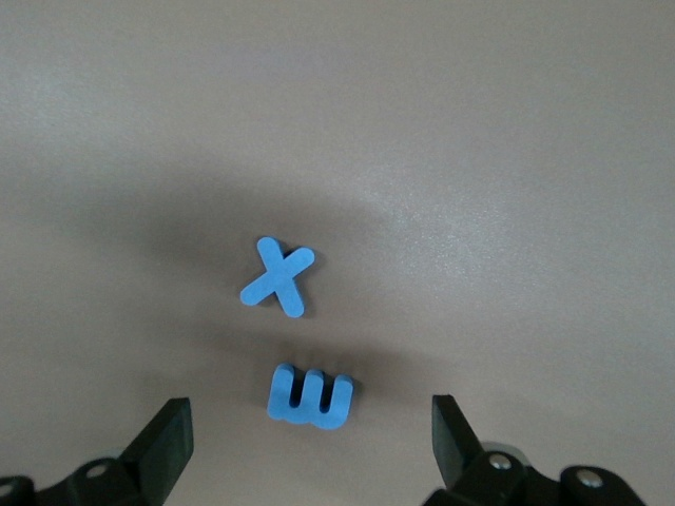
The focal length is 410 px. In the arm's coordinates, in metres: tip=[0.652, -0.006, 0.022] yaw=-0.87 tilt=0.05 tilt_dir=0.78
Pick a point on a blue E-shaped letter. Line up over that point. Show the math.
Blue E-shaped letter: at (312, 396)
Going straight down, the gripper lands at: (315, 382)
Error right in the image ≈ -0.002 m
Error up in the image ≈ -0.007 m
Image right, in the arm's axes = (cos(yaw), sin(yaw)) = (cos(-0.87), sin(-0.87)) = (0.645, -0.764)
Image up, in the arm's axes = (-sin(yaw), cos(yaw)) = (0.764, 0.645)
Move = error right × image right + error up × image up = -0.002 × (0.645, -0.764) + (-0.007) × (0.764, 0.645) = (-0.007, -0.003) m
New position = tip + move = (0.652, -0.006) + (-0.007, -0.003) = (0.645, -0.009) m
Length of the move = √((-0.007)² + (-0.003)²) = 0.008 m
Lined up to begin with (within 0.02 m)? 0.008 < 0.02, so yes
